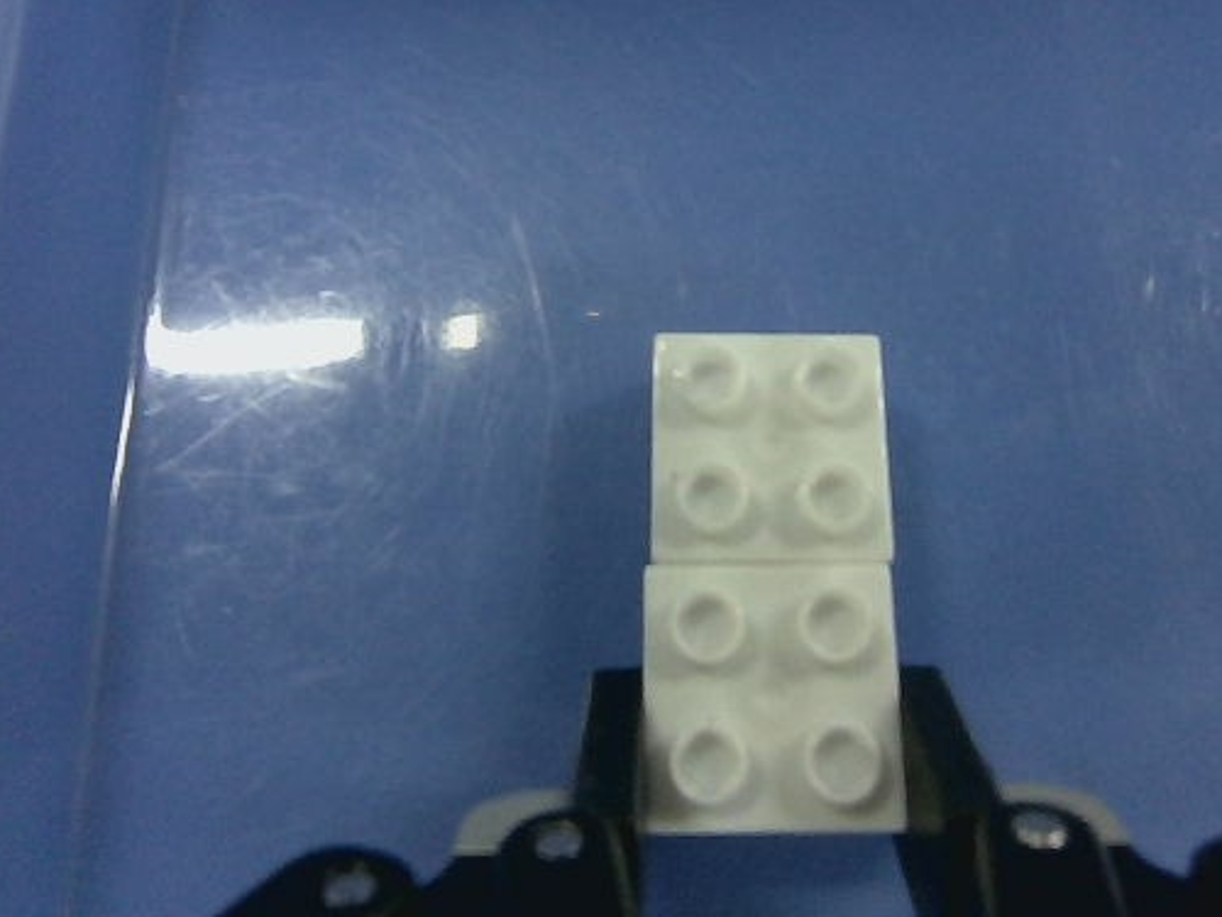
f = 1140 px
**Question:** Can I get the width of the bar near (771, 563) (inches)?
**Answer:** 1.2 in

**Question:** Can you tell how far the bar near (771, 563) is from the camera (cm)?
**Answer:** 14.7 cm

